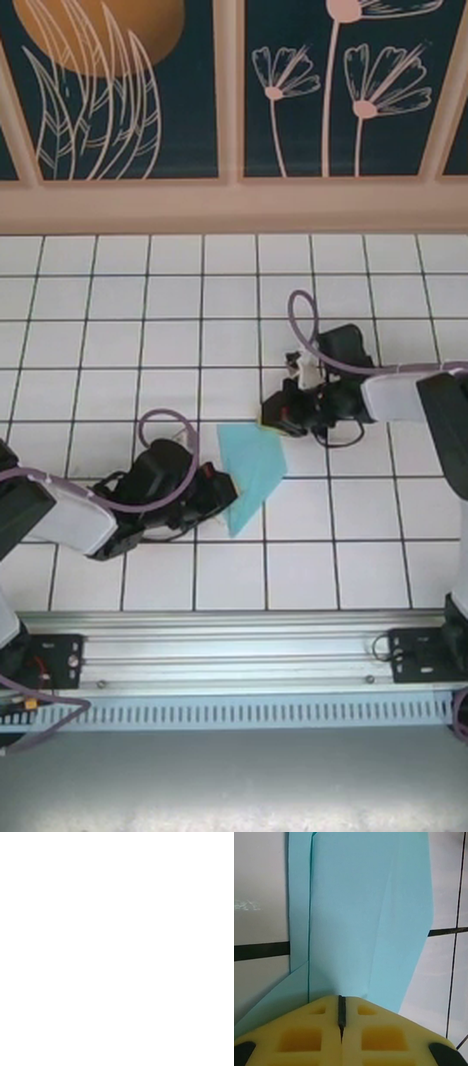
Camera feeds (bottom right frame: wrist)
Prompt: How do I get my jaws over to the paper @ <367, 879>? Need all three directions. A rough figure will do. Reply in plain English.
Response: 1 cm to the right, 3 cm up and 4 cm forward to reach the paper @ <367, 879>.

